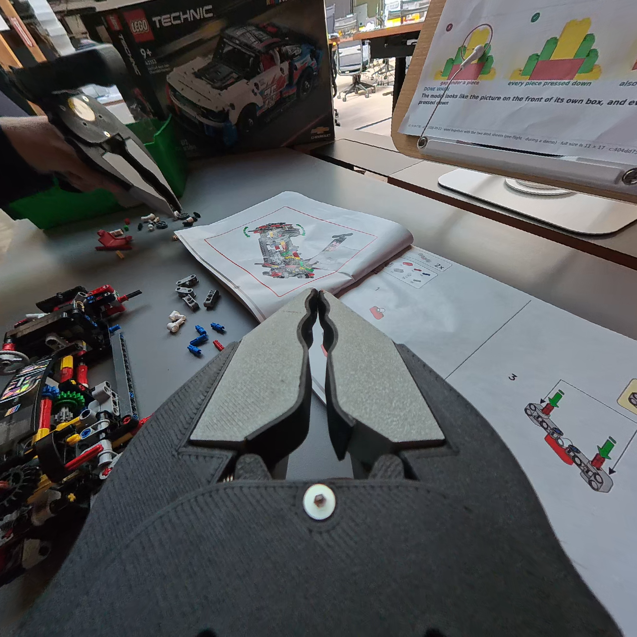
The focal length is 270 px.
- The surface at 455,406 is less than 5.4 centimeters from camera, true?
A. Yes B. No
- B.
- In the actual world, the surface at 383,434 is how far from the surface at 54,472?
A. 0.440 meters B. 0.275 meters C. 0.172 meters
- C.
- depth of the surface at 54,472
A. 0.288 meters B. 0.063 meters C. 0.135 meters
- C.
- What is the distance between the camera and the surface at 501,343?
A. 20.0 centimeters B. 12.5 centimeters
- A.
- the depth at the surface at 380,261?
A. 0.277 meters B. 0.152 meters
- A.
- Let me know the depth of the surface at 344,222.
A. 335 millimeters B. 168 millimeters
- A.
